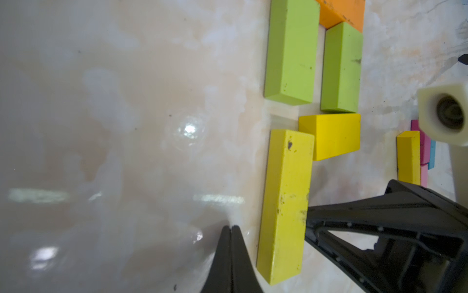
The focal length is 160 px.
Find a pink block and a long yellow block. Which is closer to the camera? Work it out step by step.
Pink block: pixel (424, 141), depth ≈ 23.2 cm
Long yellow block: pixel (284, 203), depth ≈ 9.6 cm
Compare the depths: 9.6 < 23.2
Closer: long yellow block
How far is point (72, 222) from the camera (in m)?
0.064
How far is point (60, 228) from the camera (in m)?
0.062
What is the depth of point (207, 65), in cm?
8.7
